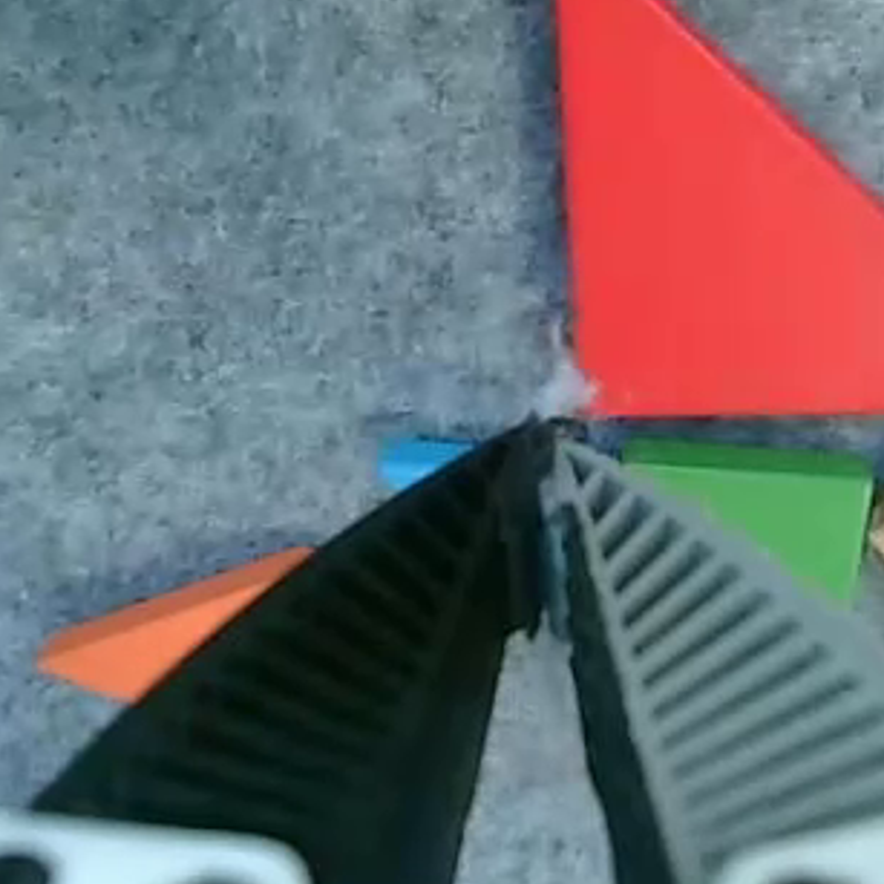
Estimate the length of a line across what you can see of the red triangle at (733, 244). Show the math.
True span ~ 4.5 cm
Endpoints: (593, 396), (824, 147)
Span in the image = sqrt((824 - 593)**2 + (396 - 147)**2) = 340 px
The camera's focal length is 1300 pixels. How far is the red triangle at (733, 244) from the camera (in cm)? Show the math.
Distance from the camera = focal length * true span / span in the image = 1300 * 4.5 / 340 = 17.2 cm
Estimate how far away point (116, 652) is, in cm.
19.9
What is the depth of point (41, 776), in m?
0.222
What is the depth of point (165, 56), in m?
0.170
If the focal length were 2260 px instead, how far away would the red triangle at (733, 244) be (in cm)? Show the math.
Distance from the camera = focal length * true span / span in the image = 2260 * 4.5 / 340 = 29.9 cm
